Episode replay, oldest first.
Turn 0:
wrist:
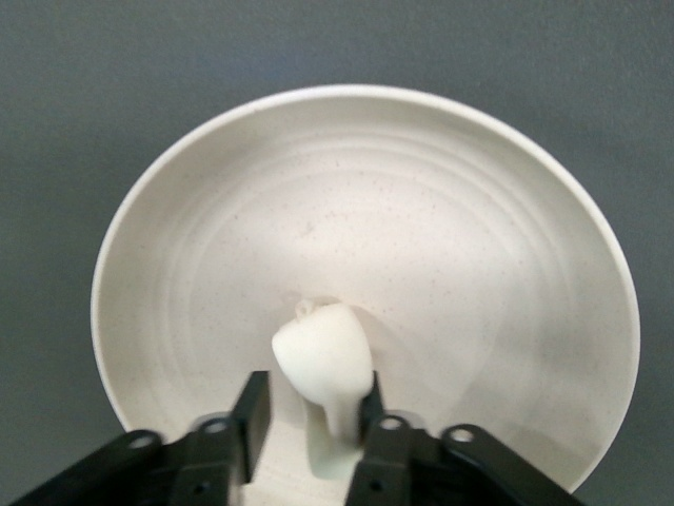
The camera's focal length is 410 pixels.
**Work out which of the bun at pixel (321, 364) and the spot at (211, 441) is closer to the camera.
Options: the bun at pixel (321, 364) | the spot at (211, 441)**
the spot at (211, 441)

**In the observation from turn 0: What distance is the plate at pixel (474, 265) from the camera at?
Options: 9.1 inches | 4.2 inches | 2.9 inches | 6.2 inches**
6.2 inches

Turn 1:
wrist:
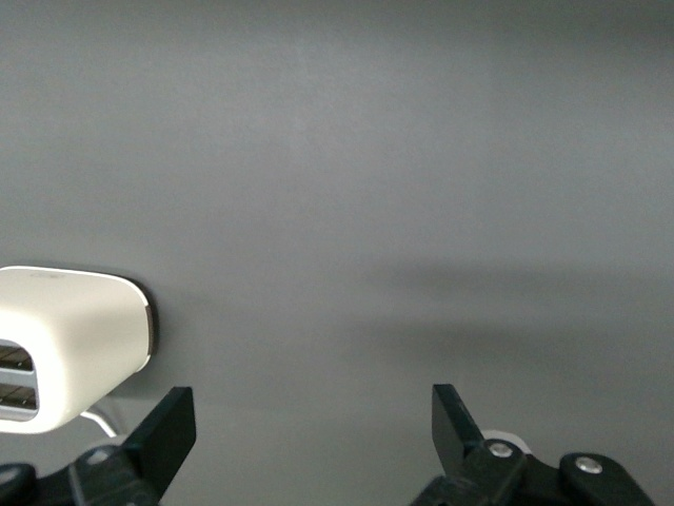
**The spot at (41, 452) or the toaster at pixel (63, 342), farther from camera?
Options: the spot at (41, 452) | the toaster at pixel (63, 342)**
the spot at (41, 452)

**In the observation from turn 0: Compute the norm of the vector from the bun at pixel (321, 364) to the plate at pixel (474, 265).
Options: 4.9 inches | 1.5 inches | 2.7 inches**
2.7 inches

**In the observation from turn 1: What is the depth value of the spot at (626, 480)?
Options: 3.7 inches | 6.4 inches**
3.7 inches

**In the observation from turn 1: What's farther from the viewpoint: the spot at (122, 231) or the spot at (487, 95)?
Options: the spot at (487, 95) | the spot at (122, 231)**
the spot at (122, 231)

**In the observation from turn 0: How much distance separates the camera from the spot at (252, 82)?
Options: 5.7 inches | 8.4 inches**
5.7 inches

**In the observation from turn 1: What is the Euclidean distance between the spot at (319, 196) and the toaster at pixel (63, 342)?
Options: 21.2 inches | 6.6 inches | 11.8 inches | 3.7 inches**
11.8 inches

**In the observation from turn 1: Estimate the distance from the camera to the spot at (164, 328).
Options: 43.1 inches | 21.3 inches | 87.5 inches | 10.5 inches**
21.3 inches

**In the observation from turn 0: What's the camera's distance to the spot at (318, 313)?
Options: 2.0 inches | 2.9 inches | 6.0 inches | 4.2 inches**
6.0 inches

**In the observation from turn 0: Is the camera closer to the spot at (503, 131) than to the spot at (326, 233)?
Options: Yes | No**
Yes

